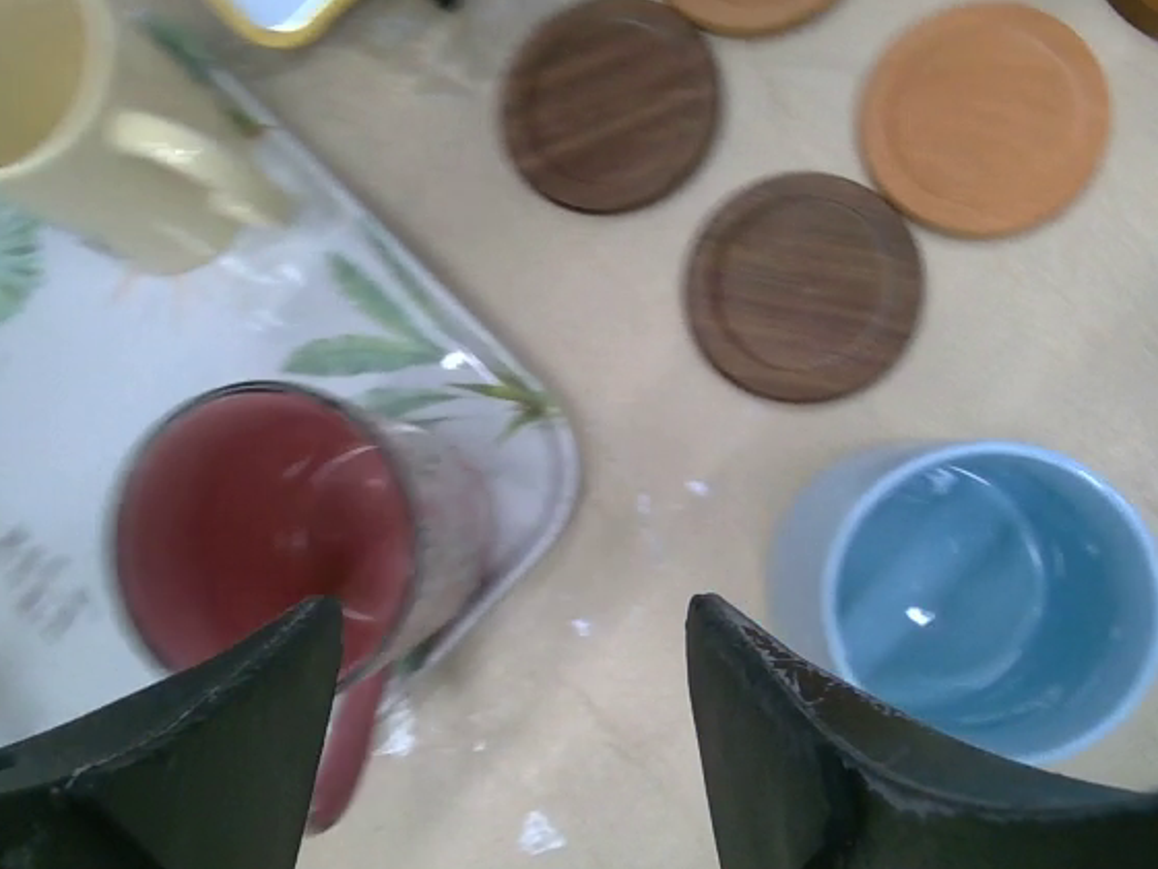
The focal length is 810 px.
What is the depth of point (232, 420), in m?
0.224
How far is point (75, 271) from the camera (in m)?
0.352
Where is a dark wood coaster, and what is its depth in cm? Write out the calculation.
Location: (806, 269)
Opposite edges: (688, 287), (921, 287)
Size in pixels = 921 - 688 = 233 px
Real size ≈ 8.7 cm
Depth = focal length * real size / size in pixels = 810 * 8.7 / 233 = 30.2 cm
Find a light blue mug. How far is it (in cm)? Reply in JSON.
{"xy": [981, 585], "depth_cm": 29.5}
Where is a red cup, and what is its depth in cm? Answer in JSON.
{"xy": [269, 496], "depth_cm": 28.2}
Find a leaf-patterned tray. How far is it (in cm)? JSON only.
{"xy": [36, 356], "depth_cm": 35.2}
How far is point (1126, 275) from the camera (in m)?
0.297
